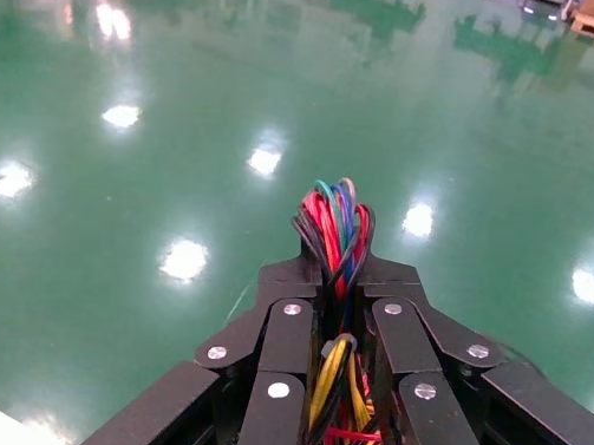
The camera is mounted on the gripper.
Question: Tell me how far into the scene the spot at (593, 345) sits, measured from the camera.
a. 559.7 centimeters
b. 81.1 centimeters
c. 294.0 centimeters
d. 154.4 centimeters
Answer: d

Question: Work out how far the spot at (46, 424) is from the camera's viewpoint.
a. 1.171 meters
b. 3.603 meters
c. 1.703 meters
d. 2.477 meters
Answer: a

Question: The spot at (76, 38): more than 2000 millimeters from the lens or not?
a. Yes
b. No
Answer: a

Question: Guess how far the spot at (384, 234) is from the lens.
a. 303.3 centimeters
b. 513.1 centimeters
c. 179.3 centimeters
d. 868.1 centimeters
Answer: c

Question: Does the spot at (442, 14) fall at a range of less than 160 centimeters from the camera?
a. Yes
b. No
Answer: b

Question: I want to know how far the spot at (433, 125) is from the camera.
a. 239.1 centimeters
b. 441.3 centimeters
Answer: a

